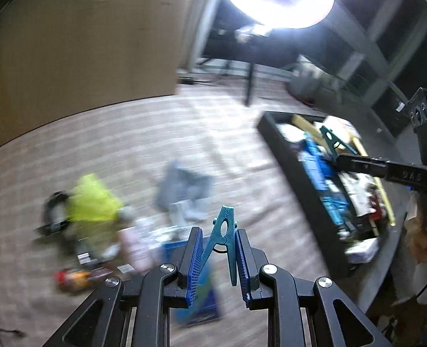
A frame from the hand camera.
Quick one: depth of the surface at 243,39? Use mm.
Around 358 millimetres
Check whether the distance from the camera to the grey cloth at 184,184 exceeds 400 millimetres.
No
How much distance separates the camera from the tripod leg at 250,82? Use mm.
Around 412 millimetres
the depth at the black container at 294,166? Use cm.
Around 32 centimetres
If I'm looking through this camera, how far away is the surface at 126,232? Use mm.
Around 196 millimetres
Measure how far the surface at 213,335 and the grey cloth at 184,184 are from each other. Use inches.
Around 9 inches
